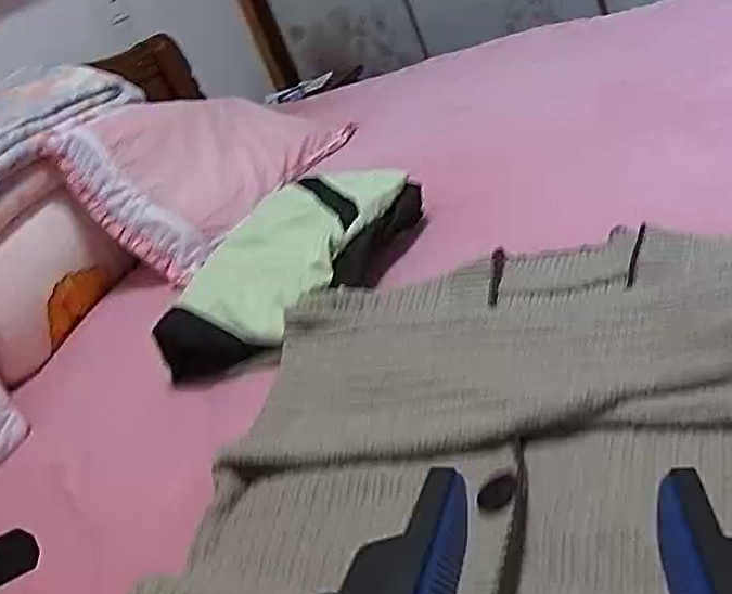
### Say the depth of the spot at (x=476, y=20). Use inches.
88.6 in

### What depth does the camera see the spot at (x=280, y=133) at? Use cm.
134.1 cm

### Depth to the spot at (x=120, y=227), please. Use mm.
1037 mm

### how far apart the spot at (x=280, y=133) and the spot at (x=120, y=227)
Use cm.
43.5 cm

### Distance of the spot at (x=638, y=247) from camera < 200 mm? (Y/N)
N

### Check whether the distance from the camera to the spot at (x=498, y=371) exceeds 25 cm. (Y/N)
Y

